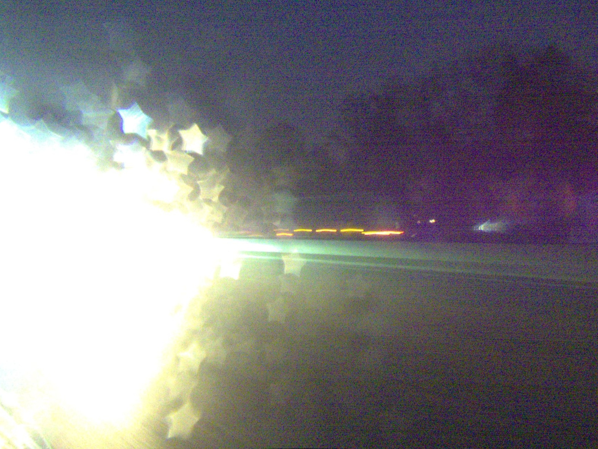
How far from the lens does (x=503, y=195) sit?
127 feet

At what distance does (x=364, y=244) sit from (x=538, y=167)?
1368 inches

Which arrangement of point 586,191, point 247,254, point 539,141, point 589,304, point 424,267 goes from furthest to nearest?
point 539,141 > point 586,191 > point 247,254 > point 424,267 > point 589,304

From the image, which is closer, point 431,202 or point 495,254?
point 495,254

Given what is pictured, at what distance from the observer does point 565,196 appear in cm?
3492

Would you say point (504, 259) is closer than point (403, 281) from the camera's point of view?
No

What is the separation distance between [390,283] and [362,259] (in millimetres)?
4694

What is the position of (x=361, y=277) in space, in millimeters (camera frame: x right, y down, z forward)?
(1841, 1520, 10884)

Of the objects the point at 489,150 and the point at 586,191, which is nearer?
the point at 586,191

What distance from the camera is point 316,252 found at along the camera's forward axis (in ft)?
52.4

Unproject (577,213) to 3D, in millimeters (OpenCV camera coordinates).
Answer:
(24368, -935, 32120)

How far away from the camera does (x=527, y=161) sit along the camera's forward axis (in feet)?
136

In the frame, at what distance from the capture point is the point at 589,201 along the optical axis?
108 feet

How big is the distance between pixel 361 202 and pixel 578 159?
24.7 meters

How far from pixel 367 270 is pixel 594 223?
28210 millimetres

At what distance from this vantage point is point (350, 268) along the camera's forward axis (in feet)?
46.4

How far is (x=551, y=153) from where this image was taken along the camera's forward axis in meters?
38.8

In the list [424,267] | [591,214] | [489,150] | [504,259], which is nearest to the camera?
[504,259]

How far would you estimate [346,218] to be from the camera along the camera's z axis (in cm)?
3023

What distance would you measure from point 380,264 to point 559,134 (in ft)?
152

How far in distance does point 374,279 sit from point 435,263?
9.60 feet

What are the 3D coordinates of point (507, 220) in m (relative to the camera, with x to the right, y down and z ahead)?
(20.20, -0.32, 35.72)

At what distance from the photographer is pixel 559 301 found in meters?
6.99
